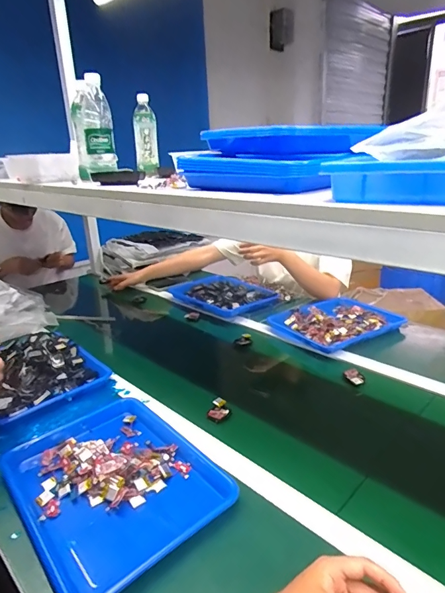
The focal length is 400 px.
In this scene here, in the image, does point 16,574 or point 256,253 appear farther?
point 256,253

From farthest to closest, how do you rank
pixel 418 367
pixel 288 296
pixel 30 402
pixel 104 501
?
pixel 288 296
pixel 418 367
pixel 30 402
pixel 104 501

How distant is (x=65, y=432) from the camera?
2.303 feet

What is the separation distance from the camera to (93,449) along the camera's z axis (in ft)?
2.129

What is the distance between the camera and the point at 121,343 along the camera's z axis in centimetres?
186.8

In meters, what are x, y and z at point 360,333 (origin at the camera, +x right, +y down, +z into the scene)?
(0.348, 0.094, 1.010)

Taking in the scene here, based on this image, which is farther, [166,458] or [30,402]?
[30,402]

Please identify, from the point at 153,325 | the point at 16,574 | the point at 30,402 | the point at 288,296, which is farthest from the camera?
the point at 153,325

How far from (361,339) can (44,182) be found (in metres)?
0.846

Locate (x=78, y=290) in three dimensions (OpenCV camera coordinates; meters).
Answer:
(-0.632, -0.028, 1.757)

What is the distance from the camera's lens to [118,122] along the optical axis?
100.4cm

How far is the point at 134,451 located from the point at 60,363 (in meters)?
0.370

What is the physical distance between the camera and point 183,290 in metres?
1.374

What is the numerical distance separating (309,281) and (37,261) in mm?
1109

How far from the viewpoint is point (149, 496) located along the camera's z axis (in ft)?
1.898

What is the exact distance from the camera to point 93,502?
22.49 inches

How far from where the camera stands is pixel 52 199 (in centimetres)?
91.1

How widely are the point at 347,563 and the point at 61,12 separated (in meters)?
1.621

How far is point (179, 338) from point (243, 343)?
102.6 cm

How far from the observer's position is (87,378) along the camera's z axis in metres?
0.846

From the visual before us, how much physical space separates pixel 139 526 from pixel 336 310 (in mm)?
809

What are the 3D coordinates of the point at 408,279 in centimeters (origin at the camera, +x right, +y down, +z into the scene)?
(117.3, -10.7, 252.8)

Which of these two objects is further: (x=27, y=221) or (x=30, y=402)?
(x=27, y=221)
